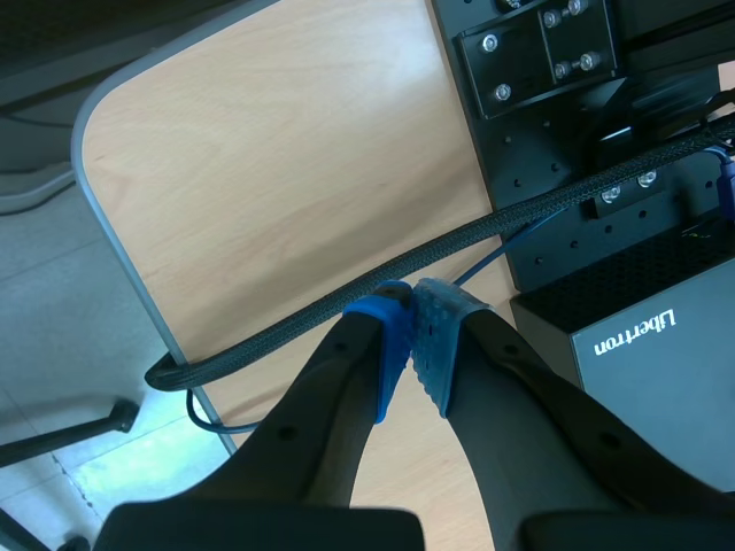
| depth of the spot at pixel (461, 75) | 29.5 cm |
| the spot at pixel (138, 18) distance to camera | 41.1 cm |
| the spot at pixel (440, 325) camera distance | 11.2 cm |
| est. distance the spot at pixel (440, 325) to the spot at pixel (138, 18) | 45.6 cm |
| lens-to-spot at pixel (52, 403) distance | 106.7 cm |
